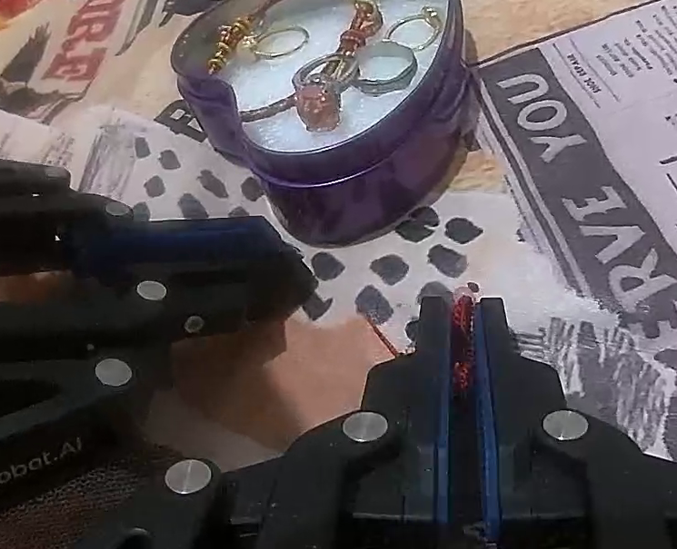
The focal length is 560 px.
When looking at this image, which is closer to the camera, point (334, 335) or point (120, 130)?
point (334, 335)

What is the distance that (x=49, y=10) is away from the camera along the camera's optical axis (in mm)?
322

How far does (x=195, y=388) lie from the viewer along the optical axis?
0.461 ft

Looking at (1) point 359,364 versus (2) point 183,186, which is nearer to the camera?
(1) point 359,364

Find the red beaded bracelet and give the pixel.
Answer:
(462, 338)

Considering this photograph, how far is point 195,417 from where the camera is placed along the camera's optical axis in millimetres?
136

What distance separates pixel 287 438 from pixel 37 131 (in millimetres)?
207

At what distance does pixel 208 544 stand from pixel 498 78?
16.5 cm

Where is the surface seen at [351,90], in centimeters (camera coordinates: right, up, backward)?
(0.3, 5.3, -15.5)

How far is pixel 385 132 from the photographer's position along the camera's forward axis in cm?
13.7

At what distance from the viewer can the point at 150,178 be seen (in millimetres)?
186

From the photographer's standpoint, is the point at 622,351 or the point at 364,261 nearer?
the point at 622,351

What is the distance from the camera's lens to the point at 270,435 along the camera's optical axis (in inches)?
5.06

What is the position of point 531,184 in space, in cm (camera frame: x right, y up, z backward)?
(5.2, 2.4, -14.6)

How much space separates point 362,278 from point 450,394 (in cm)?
6.1

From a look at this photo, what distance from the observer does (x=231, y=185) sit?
0.180 metres

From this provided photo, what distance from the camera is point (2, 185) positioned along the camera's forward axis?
134mm

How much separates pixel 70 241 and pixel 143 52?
143 mm
